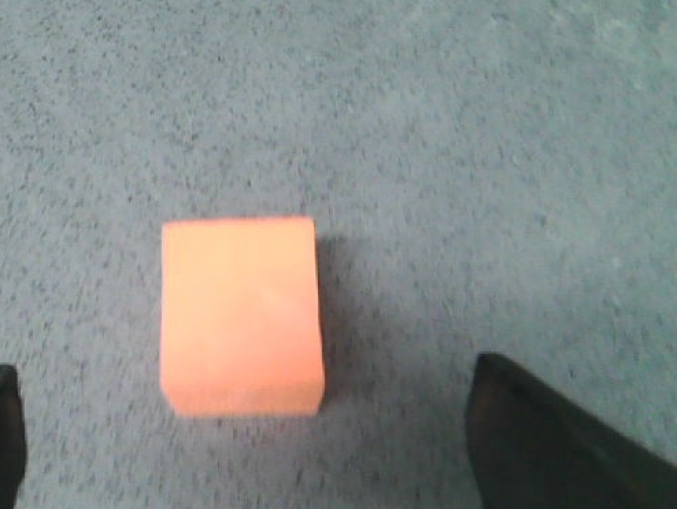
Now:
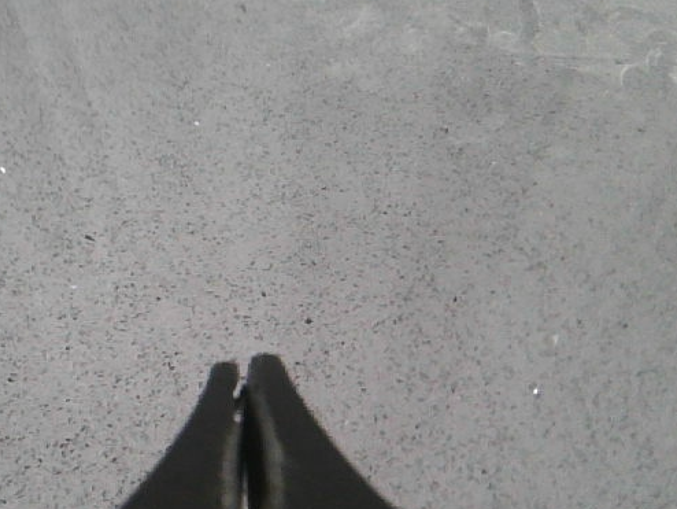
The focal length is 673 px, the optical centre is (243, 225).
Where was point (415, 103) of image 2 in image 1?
[501, 168]
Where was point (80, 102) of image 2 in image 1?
[56, 178]
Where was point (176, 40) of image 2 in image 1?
[175, 53]
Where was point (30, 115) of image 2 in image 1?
out of view
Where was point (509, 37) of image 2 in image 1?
[624, 33]
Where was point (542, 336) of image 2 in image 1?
out of view
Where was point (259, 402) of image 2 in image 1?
on the gripper
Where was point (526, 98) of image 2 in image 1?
[649, 154]
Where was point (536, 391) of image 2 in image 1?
out of view
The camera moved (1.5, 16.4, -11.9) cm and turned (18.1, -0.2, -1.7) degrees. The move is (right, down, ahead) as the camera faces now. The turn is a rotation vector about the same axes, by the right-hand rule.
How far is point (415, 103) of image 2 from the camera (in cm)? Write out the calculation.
In image 1: (501, 168)
Lens distortion: small
Without the rotation = (501, 168) rotated by (-18.1, 0.2, 1.7) degrees = (509, 392)
Shift in y = 392 - 103 = 289 px
Pixels from centre = 392 - 225 = 167 px
Depth = (focal length * move down - pixels from centre * move ahead) / shift = (673 * 16.4 - 167 * (-11.9)) / 289 = (11037.2 - (-1987.3)) / 289 = 13024.5 / 289 = 45.1 cm
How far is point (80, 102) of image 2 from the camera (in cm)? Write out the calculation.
In image 1: (56, 178)
Lens distortion: small
Without the rotation = (56, 178) rotated by (-18.1, 0.2, 1.7) degrees = (52, 388)
Shift in y = 388 - 102 = 286 px
Pixels from centre = 388 - 225 = 163 px
Depth = (focal length * move down - pixels from centre * move ahead) / shift = (673 * 16.4 - 163 * (-11.9)) / 286 = (11037.2 - (-1939.7)) / 286 = 12976.9 / 286 = 45.4 cm
